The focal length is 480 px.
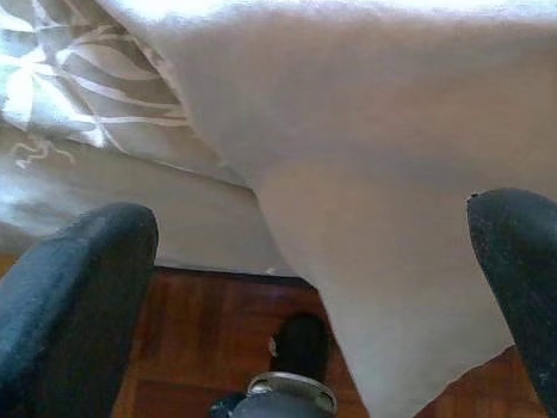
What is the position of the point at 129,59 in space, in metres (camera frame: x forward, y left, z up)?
(0.205, 0.064, 0.064)

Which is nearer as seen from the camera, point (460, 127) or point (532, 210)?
point (532, 210)

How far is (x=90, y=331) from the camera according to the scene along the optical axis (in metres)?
0.074

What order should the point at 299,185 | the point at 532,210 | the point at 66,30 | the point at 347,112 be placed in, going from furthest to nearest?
1. the point at 66,30
2. the point at 299,185
3. the point at 347,112
4. the point at 532,210

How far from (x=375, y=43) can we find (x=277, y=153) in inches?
2.59

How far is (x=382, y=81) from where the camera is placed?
0.402ft

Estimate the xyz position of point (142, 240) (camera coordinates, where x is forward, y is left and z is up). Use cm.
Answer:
(9.7, 2.7, -0.6)

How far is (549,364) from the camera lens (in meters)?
0.073

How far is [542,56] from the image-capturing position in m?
0.104

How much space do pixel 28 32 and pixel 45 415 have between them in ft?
0.658

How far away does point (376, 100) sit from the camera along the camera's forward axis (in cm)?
12.9

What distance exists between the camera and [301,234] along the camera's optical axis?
188 mm

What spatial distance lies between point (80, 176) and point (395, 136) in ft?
0.566

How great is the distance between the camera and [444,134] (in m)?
0.128

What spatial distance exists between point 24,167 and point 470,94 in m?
0.216

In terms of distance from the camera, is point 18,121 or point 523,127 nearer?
point 523,127

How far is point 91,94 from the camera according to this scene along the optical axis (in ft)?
0.706

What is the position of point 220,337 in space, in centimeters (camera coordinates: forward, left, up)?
(68.9, 8.1, -17.9)

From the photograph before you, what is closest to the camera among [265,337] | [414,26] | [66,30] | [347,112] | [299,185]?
[414,26]

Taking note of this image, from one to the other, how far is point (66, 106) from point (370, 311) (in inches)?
6.30

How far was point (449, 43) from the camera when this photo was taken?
10.7cm

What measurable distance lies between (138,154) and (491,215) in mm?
177

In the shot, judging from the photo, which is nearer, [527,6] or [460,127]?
[527,6]
